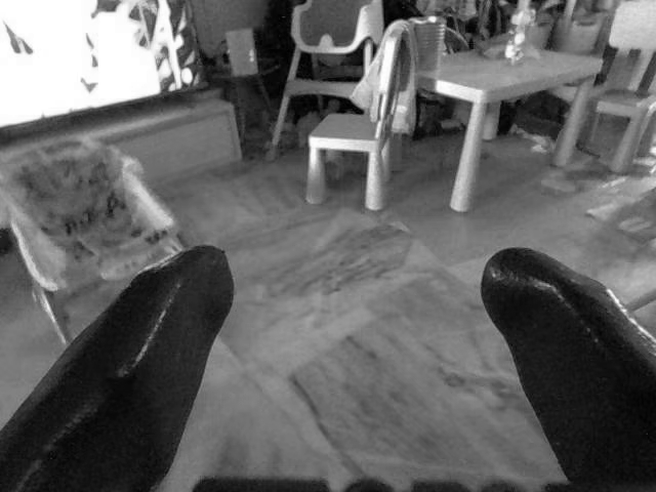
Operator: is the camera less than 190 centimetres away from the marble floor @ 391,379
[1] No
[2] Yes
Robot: 2
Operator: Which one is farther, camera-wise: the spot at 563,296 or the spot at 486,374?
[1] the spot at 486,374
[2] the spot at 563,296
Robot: 1
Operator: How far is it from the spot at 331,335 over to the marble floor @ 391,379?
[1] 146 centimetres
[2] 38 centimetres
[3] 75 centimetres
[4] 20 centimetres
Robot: 4
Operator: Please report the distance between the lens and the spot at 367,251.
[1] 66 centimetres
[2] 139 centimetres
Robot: 2
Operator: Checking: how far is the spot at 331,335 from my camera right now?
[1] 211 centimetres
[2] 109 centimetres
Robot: 2
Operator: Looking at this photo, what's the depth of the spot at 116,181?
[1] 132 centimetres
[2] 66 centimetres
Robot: 1
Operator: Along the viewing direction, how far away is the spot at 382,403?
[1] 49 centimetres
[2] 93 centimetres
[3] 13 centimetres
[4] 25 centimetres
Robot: 2
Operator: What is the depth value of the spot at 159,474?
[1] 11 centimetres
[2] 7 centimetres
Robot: 2
